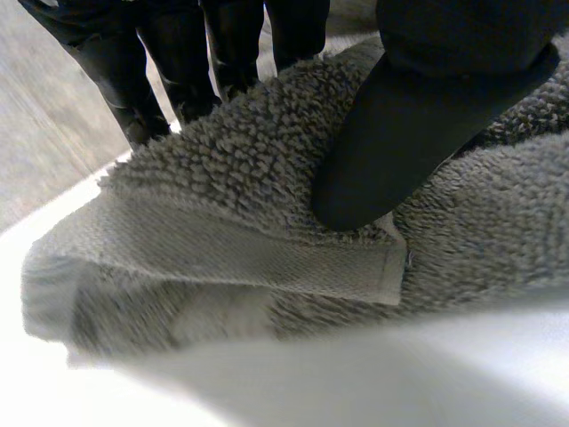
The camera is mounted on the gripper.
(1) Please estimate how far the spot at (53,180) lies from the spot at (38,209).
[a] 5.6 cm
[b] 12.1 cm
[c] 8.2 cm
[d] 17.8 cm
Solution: [a]
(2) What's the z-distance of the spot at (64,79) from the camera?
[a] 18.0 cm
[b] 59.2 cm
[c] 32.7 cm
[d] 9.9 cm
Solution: [b]
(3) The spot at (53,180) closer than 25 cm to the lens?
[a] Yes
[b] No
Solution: [b]
